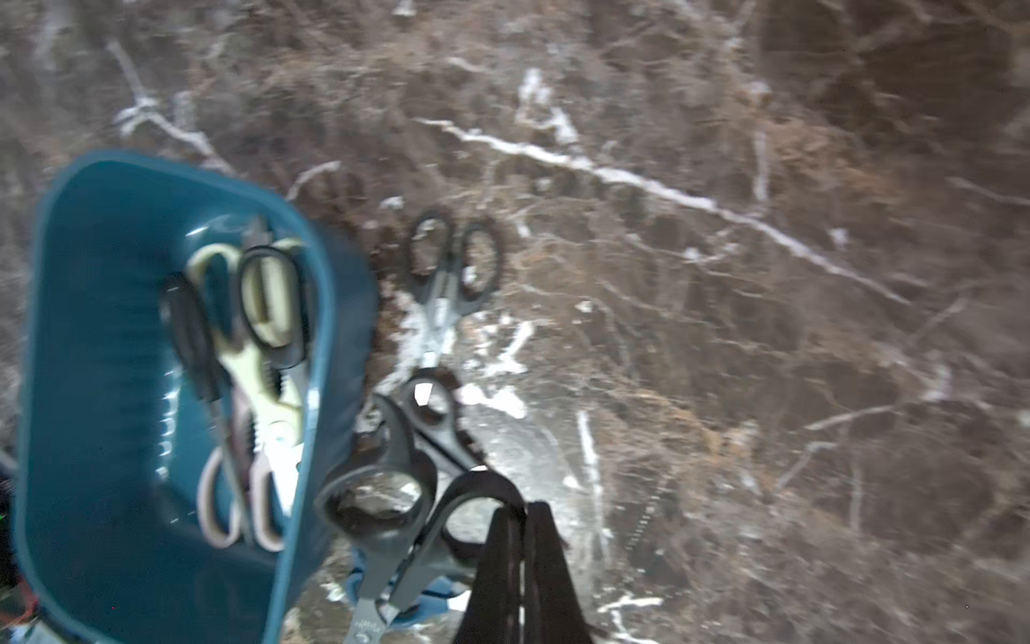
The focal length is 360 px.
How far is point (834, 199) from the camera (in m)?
0.184
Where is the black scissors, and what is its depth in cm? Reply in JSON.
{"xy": [445, 296], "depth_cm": 21.6}
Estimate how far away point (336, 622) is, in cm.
24.9
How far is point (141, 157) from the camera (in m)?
0.165
